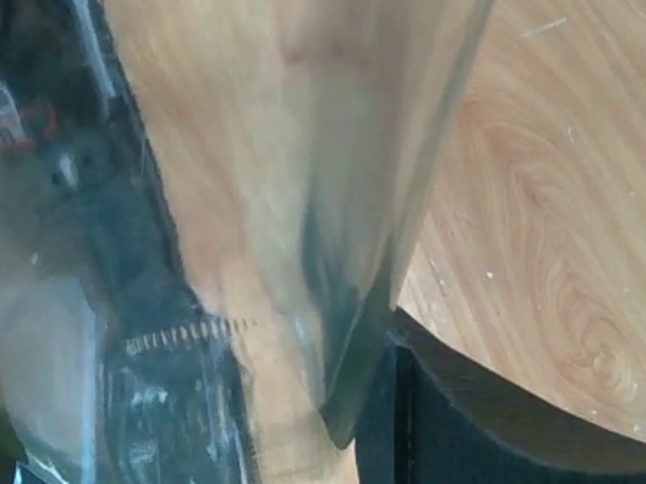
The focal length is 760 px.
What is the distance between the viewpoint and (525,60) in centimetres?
37.6

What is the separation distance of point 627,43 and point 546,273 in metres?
0.114

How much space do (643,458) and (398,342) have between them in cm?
4.6

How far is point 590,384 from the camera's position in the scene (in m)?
0.339

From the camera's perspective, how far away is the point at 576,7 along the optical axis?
1.230ft

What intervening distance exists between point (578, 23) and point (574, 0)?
0.041 ft

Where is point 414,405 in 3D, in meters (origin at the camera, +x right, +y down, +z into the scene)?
(0.010, 0.019, 0.090)

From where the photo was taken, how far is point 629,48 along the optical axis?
364mm

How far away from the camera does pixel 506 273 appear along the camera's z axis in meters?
0.358

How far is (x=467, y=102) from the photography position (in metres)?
0.380

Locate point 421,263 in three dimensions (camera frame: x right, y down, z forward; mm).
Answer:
(45, 9, 369)

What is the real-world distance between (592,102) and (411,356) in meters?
0.294

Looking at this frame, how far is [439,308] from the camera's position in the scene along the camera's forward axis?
363 millimetres

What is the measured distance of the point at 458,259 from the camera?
0.365 metres

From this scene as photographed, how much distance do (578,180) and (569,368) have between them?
0.084 meters

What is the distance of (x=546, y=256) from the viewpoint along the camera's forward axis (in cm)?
35.5

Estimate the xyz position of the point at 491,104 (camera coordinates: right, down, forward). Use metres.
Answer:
(0.080, -0.067, 0.376)
